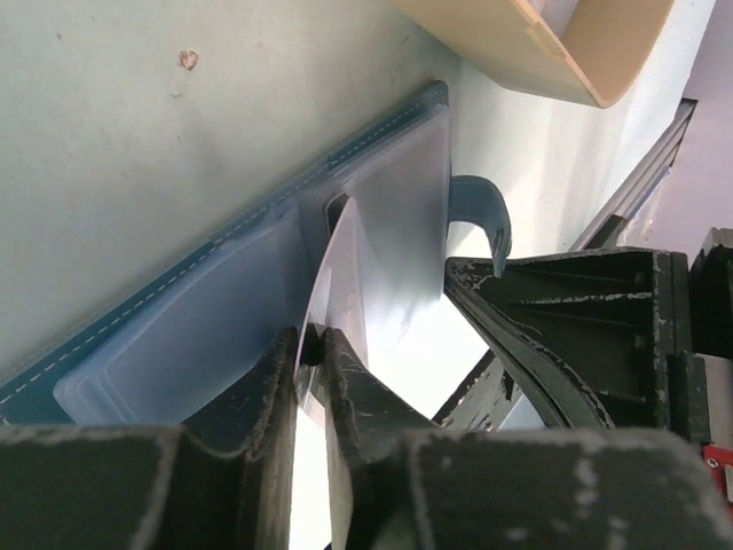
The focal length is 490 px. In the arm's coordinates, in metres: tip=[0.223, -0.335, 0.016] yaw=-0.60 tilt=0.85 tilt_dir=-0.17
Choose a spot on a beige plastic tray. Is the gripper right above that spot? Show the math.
Beige plastic tray: at (515, 37)
Spot straight below the gripper: (287, 322)
Error right in the image ~ 0.042 m
Error up in the image ~ 0.081 m
Image right, in the arm's axes = (cos(yaw), sin(yaw)) = (cos(-0.60), sin(-0.60)) = (0.825, -0.565)
Image up, in the arm's axes = (-sin(yaw), cos(yaw)) = (0.565, 0.825)
Move = error right * image right + error up * image up = 0.042 * (0.825, -0.565) + 0.081 * (0.565, 0.825) = (0.080, 0.043) m
Goal = tip + move = (0.223, -0.335) + (0.080, 0.043) = (0.303, -0.292) m
Distance to move = sqrt(0.080**2 + 0.043**2) = 0.091 m
Lined up (within 0.02 m)? 0.091 >= 0.02, so no
